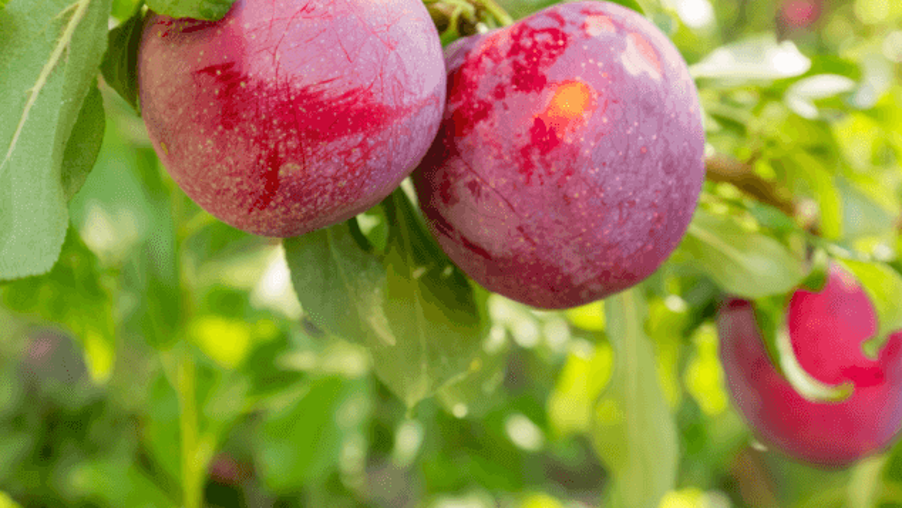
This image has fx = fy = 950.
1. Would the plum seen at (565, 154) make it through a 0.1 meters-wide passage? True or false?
True.
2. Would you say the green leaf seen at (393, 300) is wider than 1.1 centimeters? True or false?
True.
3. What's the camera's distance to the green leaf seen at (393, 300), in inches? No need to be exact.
7 inches.
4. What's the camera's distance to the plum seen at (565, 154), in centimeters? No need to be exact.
16 centimeters.
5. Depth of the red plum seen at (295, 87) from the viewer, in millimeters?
144 millimeters.
